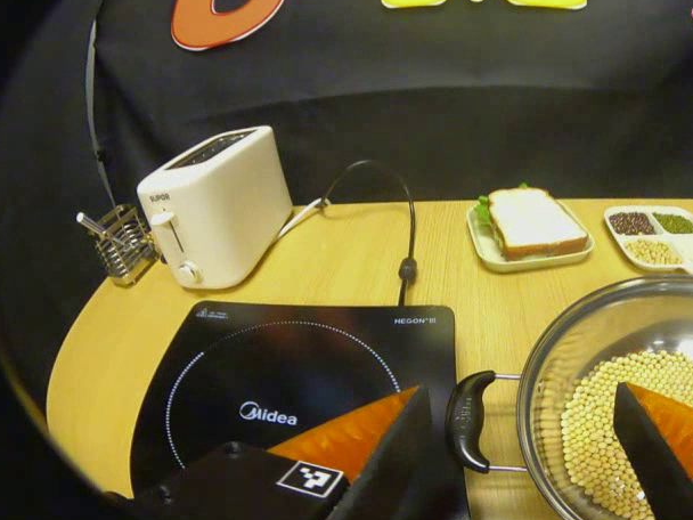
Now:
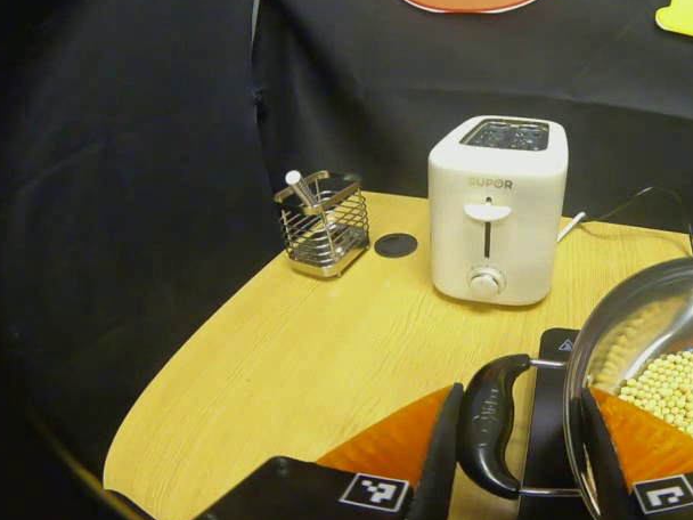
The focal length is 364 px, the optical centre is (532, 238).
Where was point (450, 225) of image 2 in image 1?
[161, 233]
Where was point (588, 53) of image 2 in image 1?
[320, 49]
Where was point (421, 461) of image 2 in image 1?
on the gripper
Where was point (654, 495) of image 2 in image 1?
on the gripper
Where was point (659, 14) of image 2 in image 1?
out of view
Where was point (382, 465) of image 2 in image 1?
on the gripper
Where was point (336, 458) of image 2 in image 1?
on the gripper
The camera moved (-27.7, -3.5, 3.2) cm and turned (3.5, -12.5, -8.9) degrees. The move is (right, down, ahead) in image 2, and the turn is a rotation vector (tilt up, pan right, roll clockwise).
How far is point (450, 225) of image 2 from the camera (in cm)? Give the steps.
In image 1: (161, 233)
Lens distortion: too large to triangulate
Estimated depth ≈ 29.1 cm
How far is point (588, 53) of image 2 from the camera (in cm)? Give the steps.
In image 1: (320, 49)
Lens distortion: too large to triangulate
Estimated depth ≈ 50.3 cm
